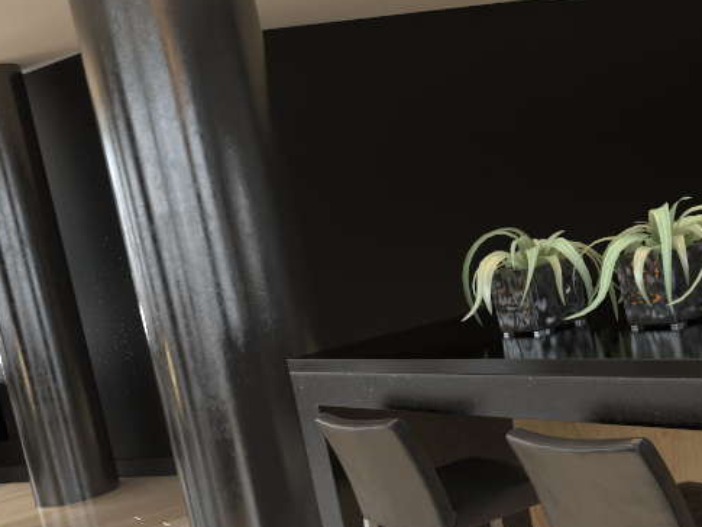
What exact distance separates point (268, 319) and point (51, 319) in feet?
13.1

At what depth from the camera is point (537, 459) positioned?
224cm

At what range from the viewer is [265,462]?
14.2 feet

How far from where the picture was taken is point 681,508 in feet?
6.68

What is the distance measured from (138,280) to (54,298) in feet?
12.6

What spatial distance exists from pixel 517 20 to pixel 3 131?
3.90 meters

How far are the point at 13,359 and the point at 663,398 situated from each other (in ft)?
21.4

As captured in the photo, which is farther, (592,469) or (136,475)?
(136,475)

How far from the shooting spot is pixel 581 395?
2.29 meters

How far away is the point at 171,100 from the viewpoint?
14.0 ft

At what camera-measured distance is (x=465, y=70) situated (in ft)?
31.1

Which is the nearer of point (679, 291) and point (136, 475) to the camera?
point (679, 291)

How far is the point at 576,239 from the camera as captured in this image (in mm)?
9869

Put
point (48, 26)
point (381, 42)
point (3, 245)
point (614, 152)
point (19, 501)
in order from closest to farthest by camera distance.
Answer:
point (48, 26) → point (3, 245) → point (19, 501) → point (381, 42) → point (614, 152)

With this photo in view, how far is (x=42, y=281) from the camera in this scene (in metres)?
8.04

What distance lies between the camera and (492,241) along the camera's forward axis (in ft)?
31.2

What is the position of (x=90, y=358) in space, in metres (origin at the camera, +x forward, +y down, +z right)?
(8.65, 0.64, -1.75)

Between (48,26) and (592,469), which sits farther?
(48,26)

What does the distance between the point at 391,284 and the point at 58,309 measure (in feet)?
7.67

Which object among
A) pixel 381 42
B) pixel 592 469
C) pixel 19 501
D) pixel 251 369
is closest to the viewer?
pixel 592 469

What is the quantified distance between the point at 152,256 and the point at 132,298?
406 cm

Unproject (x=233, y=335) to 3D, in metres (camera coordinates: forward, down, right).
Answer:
(4.30, 0.24, -0.39)

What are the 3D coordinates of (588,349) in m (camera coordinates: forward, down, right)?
(2.37, 0.16, 0.44)
